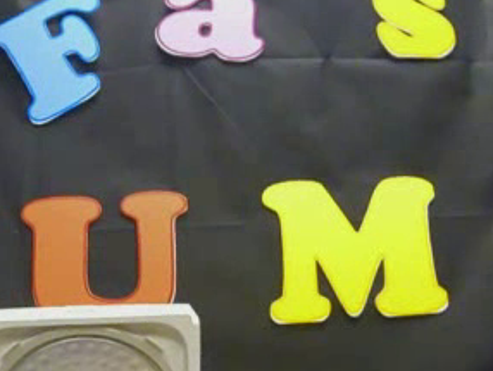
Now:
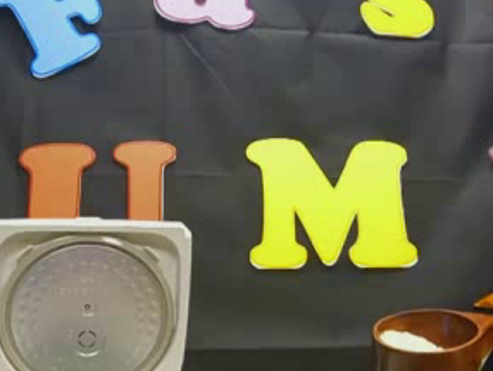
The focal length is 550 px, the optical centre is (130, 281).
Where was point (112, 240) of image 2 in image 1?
[109, 331]
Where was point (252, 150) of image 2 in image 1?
[268, 195]
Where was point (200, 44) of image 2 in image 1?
[207, 79]
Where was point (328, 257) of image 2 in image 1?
[353, 308]
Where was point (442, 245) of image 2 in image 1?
[474, 286]
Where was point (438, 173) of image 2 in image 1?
[468, 207]
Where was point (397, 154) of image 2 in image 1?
[423, 190]
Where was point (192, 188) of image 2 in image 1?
[205, 241]
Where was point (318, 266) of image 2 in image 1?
[342, 318]
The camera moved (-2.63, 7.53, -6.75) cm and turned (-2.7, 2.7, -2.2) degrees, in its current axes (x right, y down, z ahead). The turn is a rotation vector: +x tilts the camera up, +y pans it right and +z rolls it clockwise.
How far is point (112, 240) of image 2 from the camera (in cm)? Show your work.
Match in image 1: (109, 331)
Lens distortion: too large to triangulate
Estimated depth ≈ 56.6 cm
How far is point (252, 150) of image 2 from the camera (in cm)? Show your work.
Match in image 1: (268, 195)
Lens distortion: too large to triangulate
Estimated depth ≈ 101.3 cm
